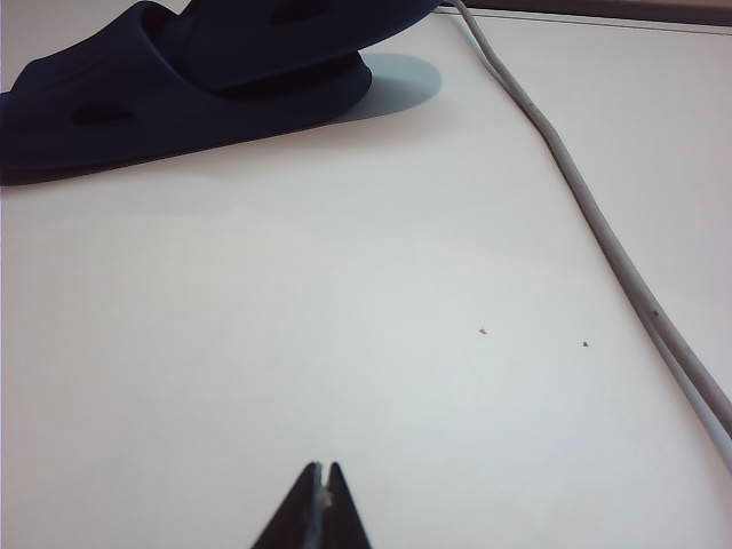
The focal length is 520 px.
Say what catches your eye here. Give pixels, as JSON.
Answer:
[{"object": "grey cable", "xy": [595, 228]}]

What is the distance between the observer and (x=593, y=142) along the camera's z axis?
32.7cm

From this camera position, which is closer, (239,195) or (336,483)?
(336,483)

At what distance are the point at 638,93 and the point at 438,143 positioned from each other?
0.502 ft

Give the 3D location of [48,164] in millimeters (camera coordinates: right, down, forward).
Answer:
(-207, -69, 334)

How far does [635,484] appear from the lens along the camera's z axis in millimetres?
176

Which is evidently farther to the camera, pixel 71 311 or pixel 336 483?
pixel 71 311

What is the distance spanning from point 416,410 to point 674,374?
10.2cm

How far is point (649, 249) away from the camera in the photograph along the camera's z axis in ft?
0.838

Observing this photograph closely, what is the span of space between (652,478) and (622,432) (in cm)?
1.8

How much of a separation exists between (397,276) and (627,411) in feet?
0.374

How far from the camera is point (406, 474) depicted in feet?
0.603

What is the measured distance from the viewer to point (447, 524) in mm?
171

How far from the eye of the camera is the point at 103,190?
0.328 m

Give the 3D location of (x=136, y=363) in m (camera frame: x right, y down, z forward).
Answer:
(-0.103, 0.039, 0.228)

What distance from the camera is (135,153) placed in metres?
0.344

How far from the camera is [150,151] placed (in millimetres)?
346

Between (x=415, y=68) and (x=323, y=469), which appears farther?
(x=415, y=68)
